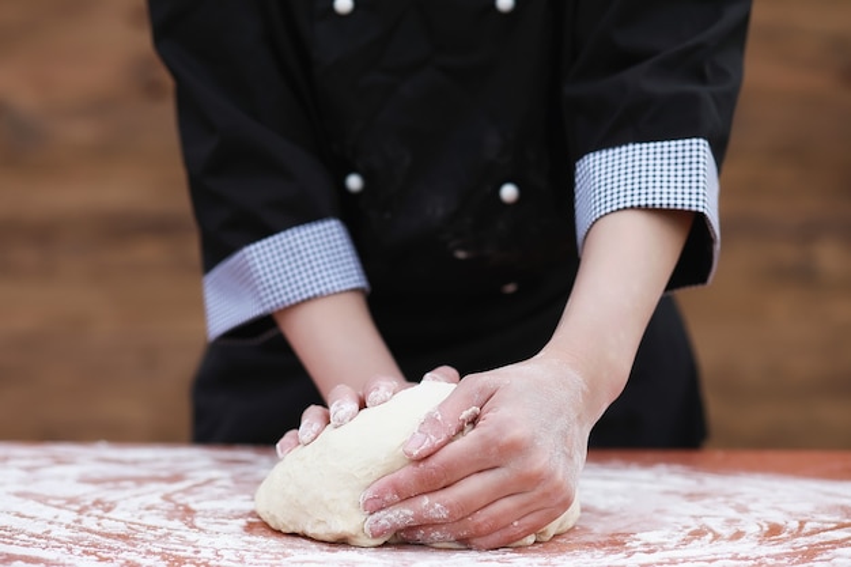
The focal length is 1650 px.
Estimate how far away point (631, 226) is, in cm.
124.2
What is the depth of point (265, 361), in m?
1.56
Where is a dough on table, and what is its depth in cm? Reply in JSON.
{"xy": [355, 467], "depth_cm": 116.5}
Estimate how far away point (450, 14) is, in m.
1.37
